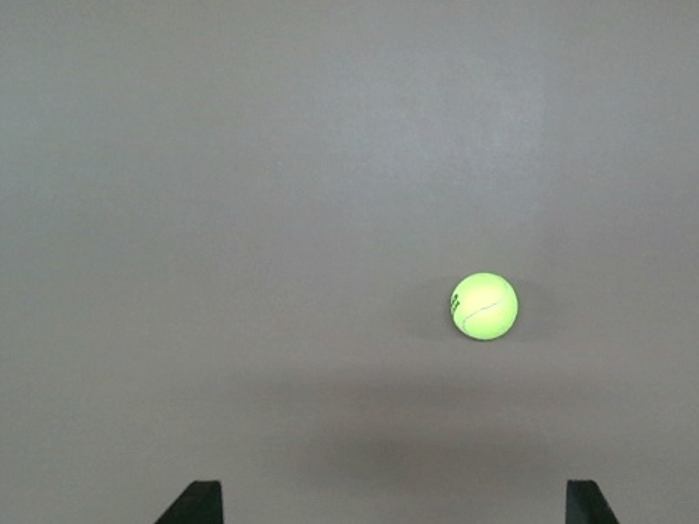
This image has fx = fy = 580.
the tennis ball located at (483, 299) left or right of hand: Right.
the tennis ball located at (483, 299) camera distance: 57.1 cm.
